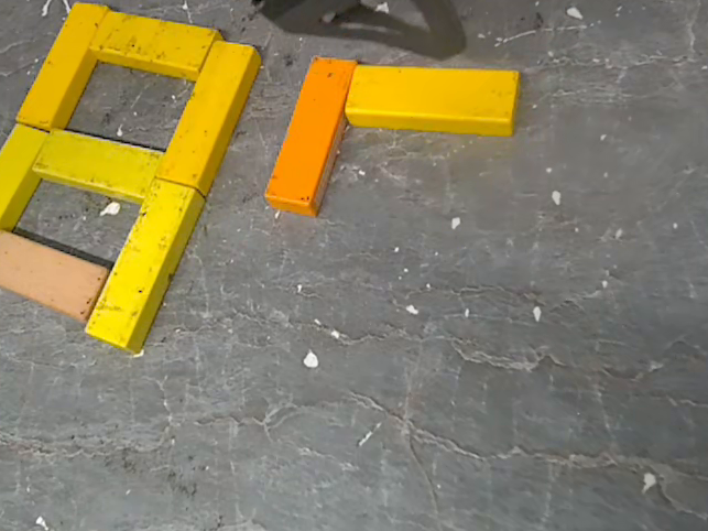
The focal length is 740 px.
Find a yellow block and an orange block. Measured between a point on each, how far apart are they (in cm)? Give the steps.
Yellow block: at (132, 294), depth ~ 39.7 cm
Orange block: at (323, 97), depth ~ 41.4 cm
Gap across the image ~ 14.3 cm
Depth gap = 41.4 - 39.7 = 1.7 cm
Straight-line distance = sqrt(gap across the image**2 + depth gap**2) = sqrt(14.3**2 + 1.7**2) = 14.4 cm
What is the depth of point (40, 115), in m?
0.471
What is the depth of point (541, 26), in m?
0.407
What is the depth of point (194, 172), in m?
0.419
